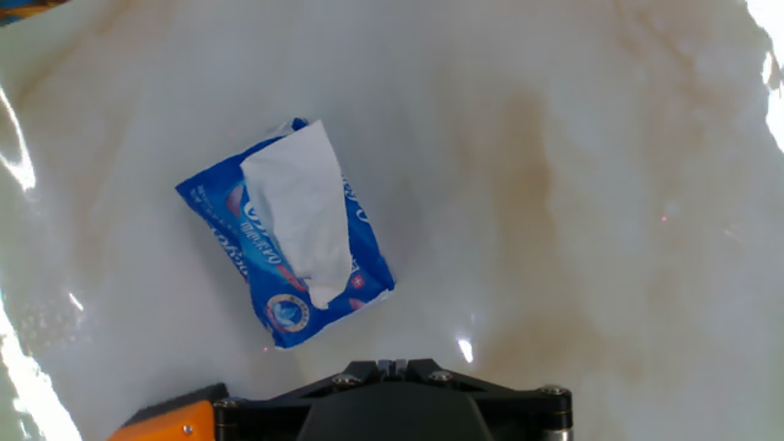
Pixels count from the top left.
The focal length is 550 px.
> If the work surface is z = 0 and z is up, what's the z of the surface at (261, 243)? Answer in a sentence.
Its height is 5.8 cm.
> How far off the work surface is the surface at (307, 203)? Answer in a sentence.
Its height is 5.5 cm.
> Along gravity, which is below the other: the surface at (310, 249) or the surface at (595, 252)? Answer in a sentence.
It's the surface at (595, 252).
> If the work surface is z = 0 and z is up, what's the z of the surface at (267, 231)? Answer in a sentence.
It's 6.0 cm up.
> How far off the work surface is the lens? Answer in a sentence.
The camera is at 40.6 cm.
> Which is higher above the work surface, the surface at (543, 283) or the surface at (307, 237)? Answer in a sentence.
It's the surface at (307, 237).
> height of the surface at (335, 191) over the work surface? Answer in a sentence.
It's 5.3 cm up.
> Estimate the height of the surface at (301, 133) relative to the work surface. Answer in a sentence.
Its height is 4.5 cm.
